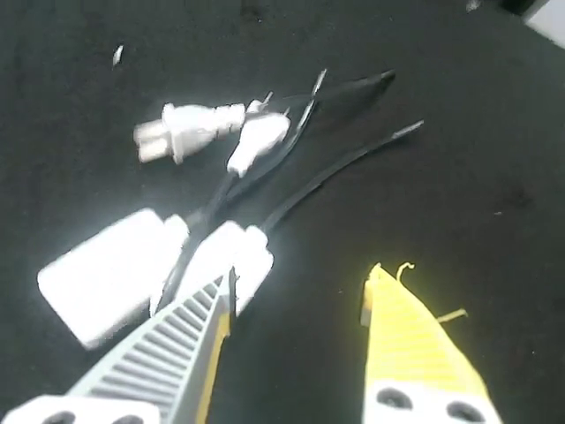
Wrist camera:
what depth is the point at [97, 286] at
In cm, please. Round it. Somewhere near 15 cm.
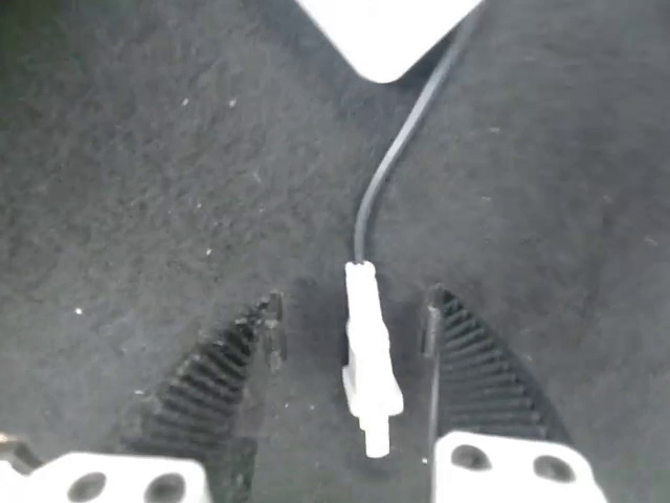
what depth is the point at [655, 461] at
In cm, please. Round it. Somewhere near 17 cm.
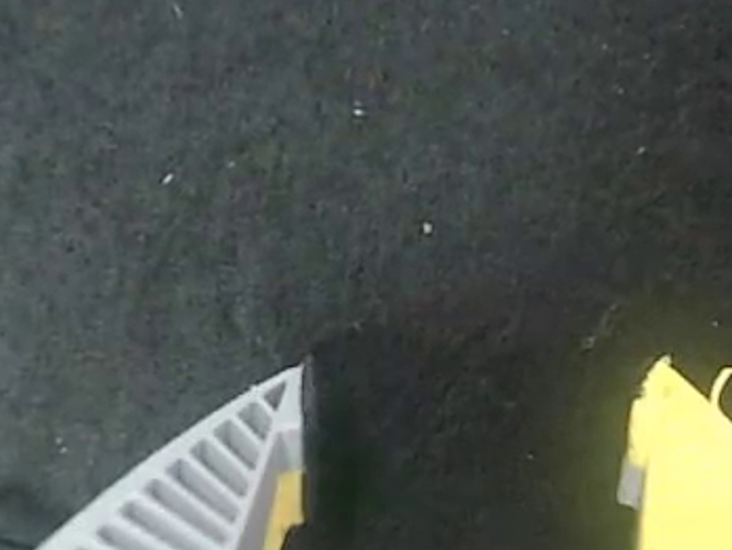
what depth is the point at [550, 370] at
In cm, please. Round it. Somewhere near 14 cm.
